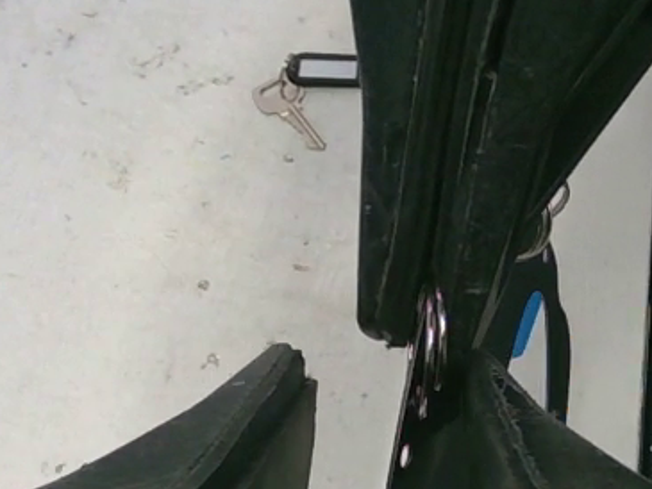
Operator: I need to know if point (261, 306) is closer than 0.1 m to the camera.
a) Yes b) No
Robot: b
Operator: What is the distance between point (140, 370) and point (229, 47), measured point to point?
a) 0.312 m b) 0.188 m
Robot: b
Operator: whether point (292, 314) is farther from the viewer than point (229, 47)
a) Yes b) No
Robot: b
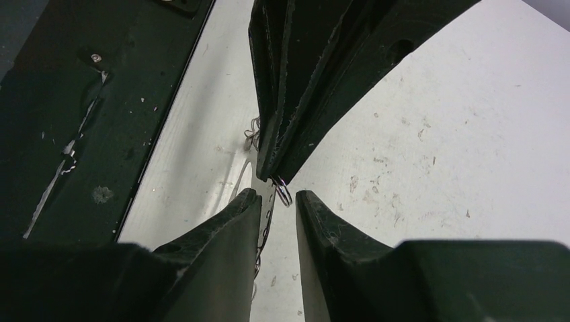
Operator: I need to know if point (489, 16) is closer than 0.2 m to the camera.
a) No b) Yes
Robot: a
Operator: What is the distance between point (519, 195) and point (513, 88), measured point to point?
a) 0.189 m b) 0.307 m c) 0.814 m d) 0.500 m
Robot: a
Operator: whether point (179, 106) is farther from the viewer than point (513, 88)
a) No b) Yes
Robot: a
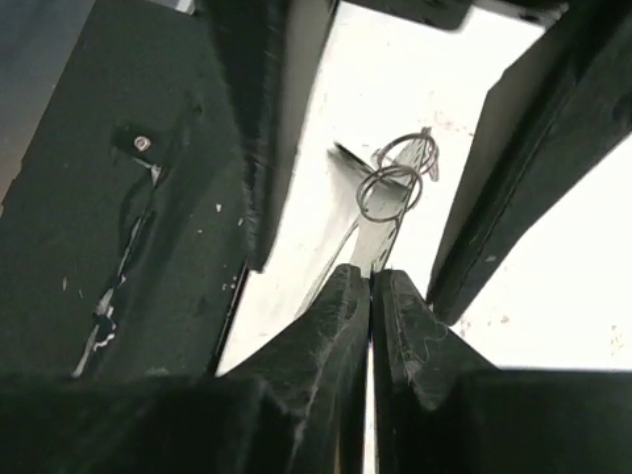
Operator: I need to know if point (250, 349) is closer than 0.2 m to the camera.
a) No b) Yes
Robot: a
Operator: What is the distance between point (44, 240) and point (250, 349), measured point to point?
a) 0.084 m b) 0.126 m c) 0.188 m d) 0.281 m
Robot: b
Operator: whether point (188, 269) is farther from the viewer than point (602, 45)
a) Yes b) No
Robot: a
